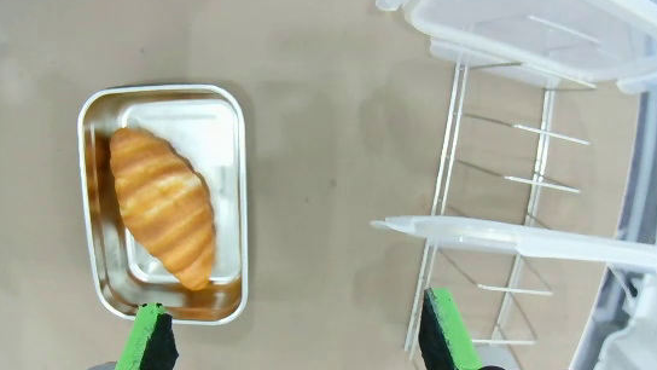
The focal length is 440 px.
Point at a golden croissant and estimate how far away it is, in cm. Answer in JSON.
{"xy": [163, 198], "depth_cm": 32.7}
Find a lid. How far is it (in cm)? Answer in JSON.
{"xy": [515, 5], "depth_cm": 22.3}
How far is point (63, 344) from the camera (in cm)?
41.8
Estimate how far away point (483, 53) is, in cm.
31.2
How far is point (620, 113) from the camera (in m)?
0.33
